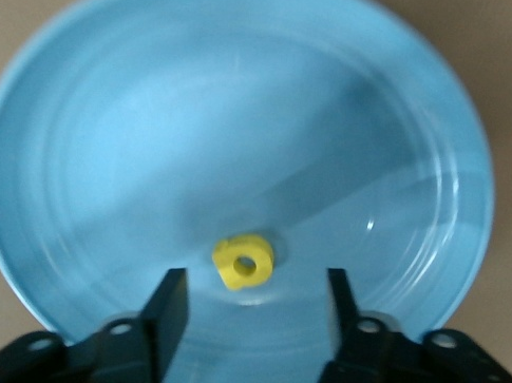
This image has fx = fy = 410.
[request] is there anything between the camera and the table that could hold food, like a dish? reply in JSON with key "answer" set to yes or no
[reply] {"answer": "yes"}
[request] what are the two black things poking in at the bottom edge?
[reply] They're the fingers of the gripper.
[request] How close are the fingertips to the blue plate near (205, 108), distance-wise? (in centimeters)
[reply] about 7.5 centimeters
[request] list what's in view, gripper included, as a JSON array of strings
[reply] ["blue plate", "small yellow piece with a round hole", "black gripper fingers", "brown surface"]
